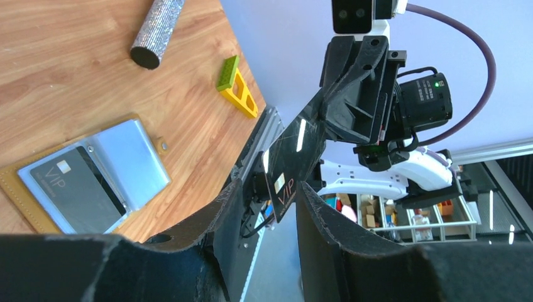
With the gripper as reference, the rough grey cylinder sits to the left.
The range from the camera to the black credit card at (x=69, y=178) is 254 mm.
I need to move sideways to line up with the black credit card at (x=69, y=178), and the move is 190 mm left.
